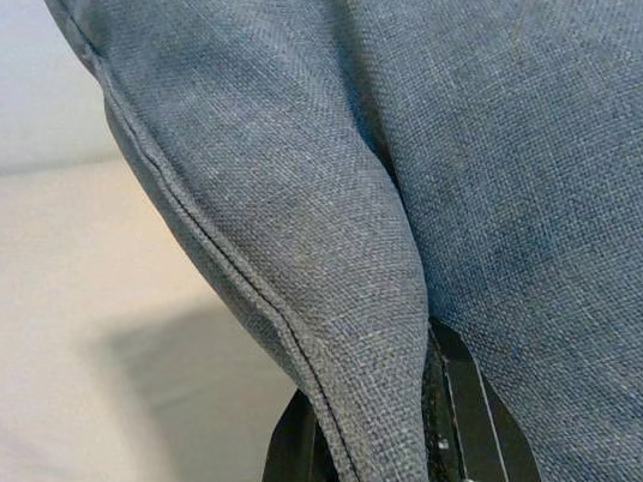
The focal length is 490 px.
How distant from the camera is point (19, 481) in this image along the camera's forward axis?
370mm

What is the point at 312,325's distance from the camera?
0.074 meters

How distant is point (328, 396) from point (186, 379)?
41.3 centimetres

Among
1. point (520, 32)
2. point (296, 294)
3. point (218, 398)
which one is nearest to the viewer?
point (296, 294)

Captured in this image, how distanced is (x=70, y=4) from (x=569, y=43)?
0.144m

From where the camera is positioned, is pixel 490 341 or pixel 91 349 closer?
pixel 490 341

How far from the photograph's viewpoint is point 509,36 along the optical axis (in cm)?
10.4

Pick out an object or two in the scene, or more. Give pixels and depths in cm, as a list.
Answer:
- pillow (325,264): 8.2 cm

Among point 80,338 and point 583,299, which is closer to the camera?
point 583,299

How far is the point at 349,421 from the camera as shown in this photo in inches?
2.55

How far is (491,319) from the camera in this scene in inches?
3.82

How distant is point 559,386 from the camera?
0.290 ft

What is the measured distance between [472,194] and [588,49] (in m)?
0.036

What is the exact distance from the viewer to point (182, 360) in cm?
46.4

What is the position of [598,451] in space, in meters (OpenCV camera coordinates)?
(0.047, 0.036, 0.082)

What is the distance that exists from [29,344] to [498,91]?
1.705ft

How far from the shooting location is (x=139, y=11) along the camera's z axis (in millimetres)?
127

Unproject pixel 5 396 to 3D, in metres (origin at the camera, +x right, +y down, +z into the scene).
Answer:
(-0.284, 0.140, 0.431)
